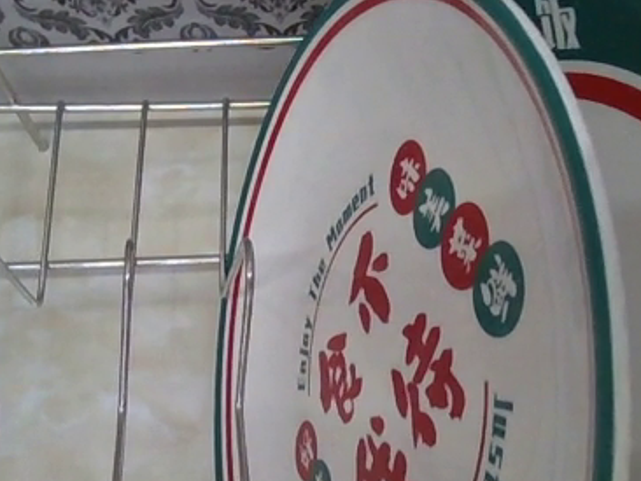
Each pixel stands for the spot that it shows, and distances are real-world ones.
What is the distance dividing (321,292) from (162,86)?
13.2 centimetres

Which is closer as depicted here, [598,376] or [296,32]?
[598,376]

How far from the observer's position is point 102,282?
0.27 metres

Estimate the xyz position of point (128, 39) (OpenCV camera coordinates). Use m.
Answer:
(-0.068, -0.072, 0.254)

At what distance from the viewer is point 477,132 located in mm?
120

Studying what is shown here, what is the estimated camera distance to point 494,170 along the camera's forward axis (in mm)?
116

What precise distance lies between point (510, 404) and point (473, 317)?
0.061 ft

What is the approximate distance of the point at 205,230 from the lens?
0.889ft

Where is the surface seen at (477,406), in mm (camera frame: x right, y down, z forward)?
(28, 29, 119)

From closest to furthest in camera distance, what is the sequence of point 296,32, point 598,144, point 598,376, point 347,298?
point 598,376 → point 598,144 → point 347,298 → point 296,32

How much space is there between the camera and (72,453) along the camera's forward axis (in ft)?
0.80

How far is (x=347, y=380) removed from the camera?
0.552 feet

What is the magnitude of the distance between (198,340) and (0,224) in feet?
0.30

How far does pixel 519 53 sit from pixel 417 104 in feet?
0.13

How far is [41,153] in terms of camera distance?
0.935ft

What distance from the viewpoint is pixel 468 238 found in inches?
4.92

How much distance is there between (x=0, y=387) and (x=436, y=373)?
18.5 cm

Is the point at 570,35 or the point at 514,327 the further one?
the point at 570,35

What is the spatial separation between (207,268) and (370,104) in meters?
0.13

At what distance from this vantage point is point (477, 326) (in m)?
0.12

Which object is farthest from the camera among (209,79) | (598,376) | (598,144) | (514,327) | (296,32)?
(209,79)

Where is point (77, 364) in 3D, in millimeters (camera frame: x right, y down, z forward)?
(-88, 45, 255)
